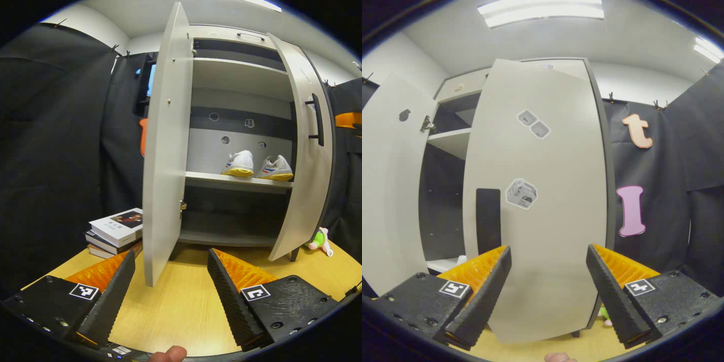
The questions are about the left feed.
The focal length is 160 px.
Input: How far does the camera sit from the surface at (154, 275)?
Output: 25.3 centimetres
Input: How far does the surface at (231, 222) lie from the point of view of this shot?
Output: 65.0 centimetres
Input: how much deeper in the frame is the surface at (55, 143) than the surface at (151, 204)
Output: 40.1 centimetres
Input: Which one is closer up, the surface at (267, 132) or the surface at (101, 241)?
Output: The surface at (101, 241)
